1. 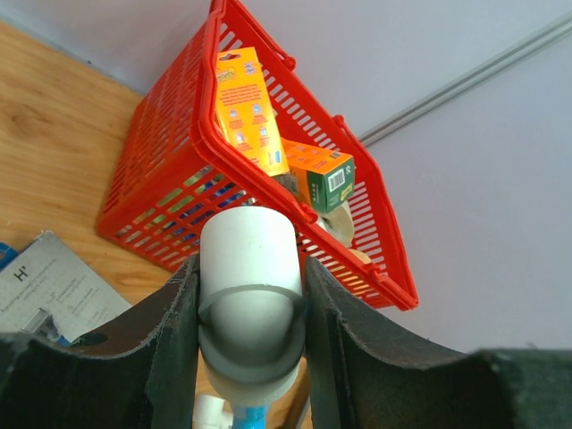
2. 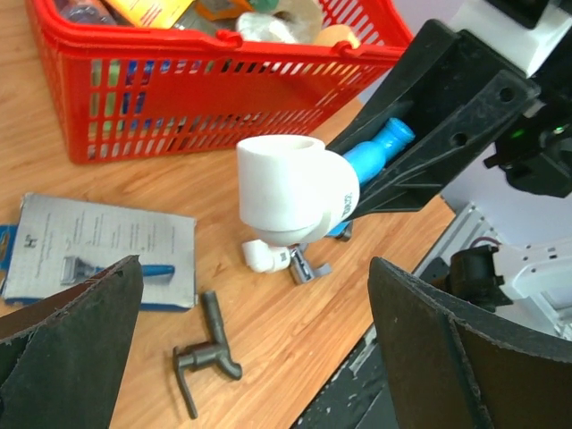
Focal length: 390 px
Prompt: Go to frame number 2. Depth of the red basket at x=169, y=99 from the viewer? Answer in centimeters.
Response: Along the camera's viewing axis, the red basket at x=169, y=99 is 40.0 centimeters out.

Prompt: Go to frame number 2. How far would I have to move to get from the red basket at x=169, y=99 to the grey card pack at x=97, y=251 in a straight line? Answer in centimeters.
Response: A straight line from the red basket at x=169, y=99 to the grey card pack at x=97, y=251 would be 18.1 centimeters long.

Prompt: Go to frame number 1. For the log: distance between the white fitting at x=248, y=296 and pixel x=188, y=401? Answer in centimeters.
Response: The distance of the white fitting at x=248, y=296 from pixel x=188, y=401 is about 3.3 centimeters.

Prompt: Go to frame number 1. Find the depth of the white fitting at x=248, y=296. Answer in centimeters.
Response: The white fitting at x=248, y=296 sits 11.4 centimeters from the camera.

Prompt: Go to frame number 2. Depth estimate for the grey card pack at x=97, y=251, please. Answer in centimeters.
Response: The z-distance from the camera to the grey card pack at x=97, y=251 is 40.5 centimeters.

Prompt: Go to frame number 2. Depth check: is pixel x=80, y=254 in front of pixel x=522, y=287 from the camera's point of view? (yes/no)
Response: Yes

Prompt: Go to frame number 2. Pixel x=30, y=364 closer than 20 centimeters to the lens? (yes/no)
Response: Yes

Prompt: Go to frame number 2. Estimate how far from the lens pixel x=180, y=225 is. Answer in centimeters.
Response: The picture puts pixel x=180, y=225 at a depth of 46.7 centimeters.

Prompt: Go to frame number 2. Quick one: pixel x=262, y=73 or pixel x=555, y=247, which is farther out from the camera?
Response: From the camera's viewpoint, the farther of pixel x=555, y=247 and pixel x=262, y=73 is pixel x=555, y=247.

